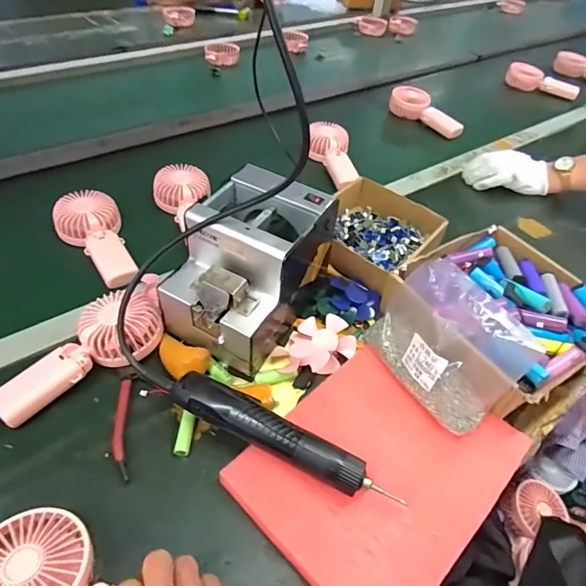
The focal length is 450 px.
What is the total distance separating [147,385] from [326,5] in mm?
1402

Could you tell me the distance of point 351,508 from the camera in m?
0.403

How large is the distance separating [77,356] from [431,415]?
0.377 metres

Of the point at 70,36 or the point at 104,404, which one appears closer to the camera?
the point at 104,404

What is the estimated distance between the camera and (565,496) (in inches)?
27.28

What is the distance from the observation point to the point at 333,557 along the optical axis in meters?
0.383

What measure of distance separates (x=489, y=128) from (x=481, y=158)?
13.88 inches

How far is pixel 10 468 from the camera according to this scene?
418 mm

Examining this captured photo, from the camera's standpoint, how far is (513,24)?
1.845 metres

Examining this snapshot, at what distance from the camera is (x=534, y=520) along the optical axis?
636mm

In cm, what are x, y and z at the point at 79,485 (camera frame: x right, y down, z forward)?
(-20.0, 18.1, 41.8)

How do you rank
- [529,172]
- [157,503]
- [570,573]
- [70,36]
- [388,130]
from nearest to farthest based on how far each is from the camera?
[157,503] → [570,573] → [529,172] → [388,130] → [70,36]

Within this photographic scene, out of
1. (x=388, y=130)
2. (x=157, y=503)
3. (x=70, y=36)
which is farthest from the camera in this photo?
(x=70, y=36)

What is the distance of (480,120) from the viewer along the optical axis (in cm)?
110.8

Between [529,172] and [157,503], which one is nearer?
[157,503]

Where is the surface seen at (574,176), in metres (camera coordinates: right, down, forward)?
(0.485, -0.200, 0.767)

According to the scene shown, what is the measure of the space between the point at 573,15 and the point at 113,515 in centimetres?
231.2

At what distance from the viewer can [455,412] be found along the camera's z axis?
1.524ft

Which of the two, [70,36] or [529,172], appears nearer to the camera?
[529,172]

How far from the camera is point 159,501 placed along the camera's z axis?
0.414 metres

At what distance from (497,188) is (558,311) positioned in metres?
0.348

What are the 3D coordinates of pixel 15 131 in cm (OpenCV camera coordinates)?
(-64.3, -37.5, 103.4)

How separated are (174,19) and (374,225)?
37.43 inches
